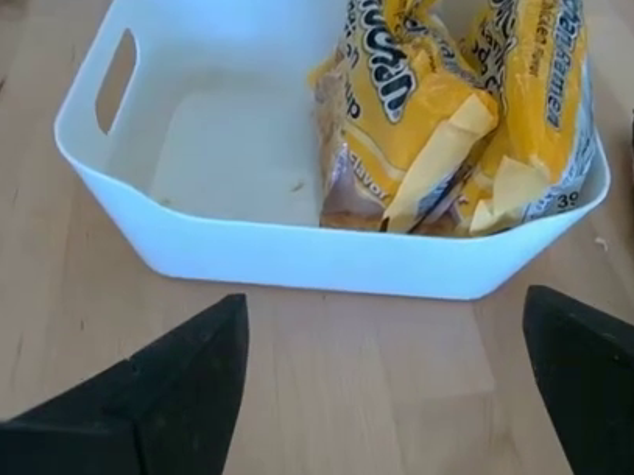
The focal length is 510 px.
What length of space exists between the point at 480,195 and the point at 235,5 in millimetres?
165

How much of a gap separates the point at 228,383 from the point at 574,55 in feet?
0.512

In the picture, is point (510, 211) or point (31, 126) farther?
point (31, 126)

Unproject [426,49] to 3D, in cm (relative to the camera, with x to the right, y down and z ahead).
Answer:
(3.9, -6.7, 17.7)

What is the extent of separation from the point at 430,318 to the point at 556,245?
0.270 ft

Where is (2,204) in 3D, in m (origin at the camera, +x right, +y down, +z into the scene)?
(-0.154, -0.016, 0.249)

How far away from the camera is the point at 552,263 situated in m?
0.249

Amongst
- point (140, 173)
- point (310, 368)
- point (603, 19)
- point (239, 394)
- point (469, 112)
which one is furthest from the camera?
point (603, 19)

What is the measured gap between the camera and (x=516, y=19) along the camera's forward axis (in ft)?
0.562

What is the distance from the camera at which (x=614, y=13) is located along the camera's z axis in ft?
1.228

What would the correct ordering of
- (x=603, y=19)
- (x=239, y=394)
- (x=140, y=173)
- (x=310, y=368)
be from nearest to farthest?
(x=239, y=394) < (x=310, y=368) < (x=140, y=173) < (x=603, y=19)

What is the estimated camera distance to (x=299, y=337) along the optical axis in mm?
221

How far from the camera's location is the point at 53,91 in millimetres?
293

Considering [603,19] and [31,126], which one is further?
[603,19]

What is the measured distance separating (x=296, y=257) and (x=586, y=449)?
13.4 centimetres

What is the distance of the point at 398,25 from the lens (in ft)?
0.645

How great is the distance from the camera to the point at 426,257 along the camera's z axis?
0.195 metres

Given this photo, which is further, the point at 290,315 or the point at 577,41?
the point at 290,315

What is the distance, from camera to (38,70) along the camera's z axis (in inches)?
11.87

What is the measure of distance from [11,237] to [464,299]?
215 mm

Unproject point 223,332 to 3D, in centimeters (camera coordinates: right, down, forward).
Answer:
(-1.6, 1.6, 8.7)

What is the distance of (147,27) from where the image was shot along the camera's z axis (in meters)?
0.246

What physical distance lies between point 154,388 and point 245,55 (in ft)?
0.802
